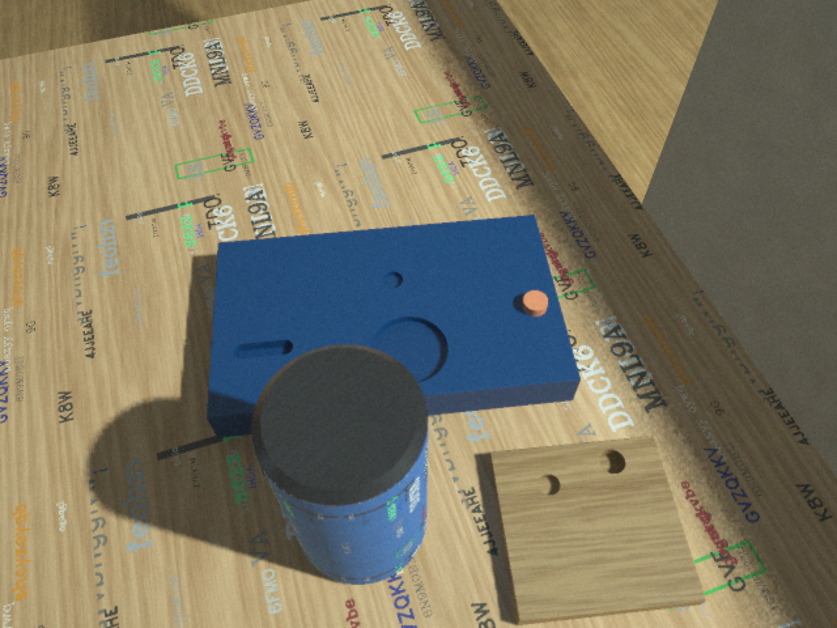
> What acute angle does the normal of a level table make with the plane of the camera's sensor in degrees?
About 56°
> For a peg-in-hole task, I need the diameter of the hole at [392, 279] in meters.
About 0.012 metres
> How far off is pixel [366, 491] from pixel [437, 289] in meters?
About 0.186 metres
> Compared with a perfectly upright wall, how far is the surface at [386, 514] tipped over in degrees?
About 0°
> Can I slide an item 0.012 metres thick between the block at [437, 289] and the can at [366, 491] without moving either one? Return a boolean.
True
